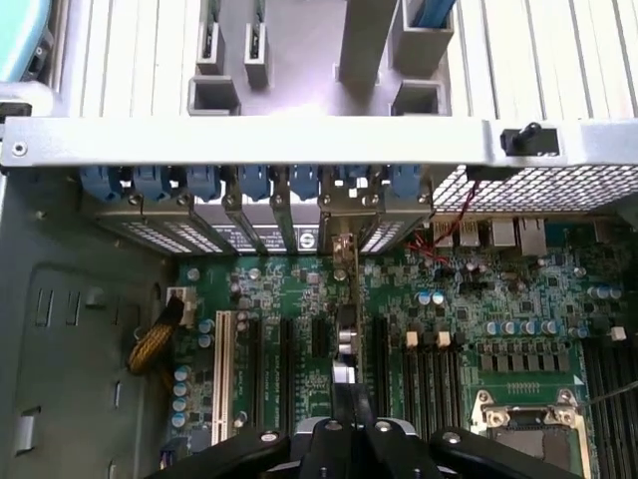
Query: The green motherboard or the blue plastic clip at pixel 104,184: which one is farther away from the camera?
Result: the green motherboard
